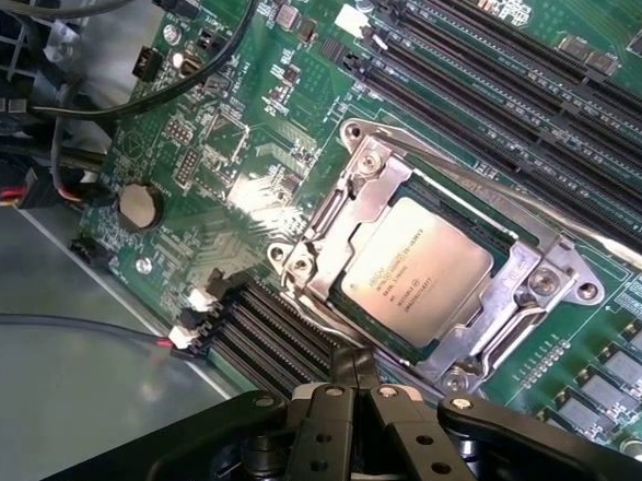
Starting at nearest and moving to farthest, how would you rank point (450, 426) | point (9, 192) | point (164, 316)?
1. point (450, 426)
2. point (9, 192)
3. point (164, 316)

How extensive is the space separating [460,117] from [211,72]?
0.291ft

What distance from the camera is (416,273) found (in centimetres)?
14.8

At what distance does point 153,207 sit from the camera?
187 millimetres

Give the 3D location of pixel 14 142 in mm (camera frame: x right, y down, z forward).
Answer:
(-157, -50, 219)

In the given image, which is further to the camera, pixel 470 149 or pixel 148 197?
pixel 148 197

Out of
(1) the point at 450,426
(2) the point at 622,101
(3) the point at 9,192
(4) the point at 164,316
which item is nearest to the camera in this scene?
(1) the point at 450,426

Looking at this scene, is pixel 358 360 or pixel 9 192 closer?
pixel 358 360

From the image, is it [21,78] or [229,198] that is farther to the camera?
[21,78]

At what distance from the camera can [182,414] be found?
0.165m

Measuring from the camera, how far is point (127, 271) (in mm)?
204

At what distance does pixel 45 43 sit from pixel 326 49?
0.526 ft

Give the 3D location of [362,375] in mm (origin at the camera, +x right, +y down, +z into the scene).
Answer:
(13, 42, 133)

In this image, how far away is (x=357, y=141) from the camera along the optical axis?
156 mm

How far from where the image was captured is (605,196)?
13.0 centimetres

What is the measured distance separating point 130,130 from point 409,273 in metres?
0.138

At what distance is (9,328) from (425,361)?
0.152m

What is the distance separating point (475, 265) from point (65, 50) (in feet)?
0.721

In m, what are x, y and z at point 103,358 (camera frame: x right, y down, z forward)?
(-0.086, 0.046, 0.167)

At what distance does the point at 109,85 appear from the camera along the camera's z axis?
211 millimetres

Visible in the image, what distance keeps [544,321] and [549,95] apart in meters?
0.072

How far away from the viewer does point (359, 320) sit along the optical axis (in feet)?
0.537

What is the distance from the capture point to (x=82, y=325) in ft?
0.563
